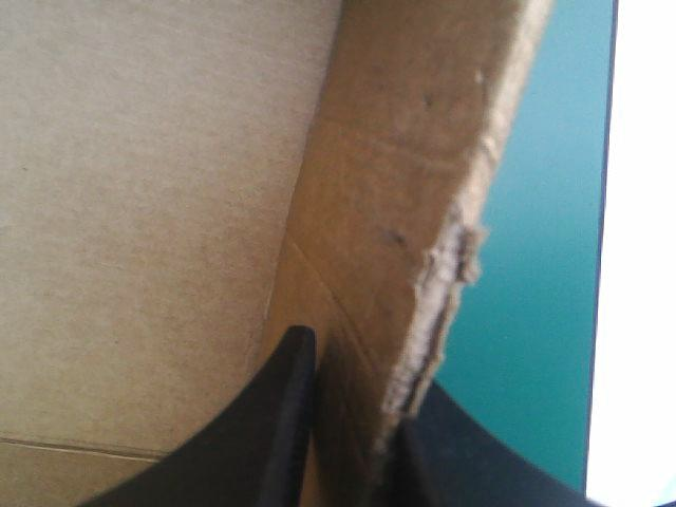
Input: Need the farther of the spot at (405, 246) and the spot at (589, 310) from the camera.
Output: the spot at (589, 310)
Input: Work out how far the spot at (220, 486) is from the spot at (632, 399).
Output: 21.3 cm
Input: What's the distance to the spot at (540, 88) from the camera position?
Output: 18.1 cm
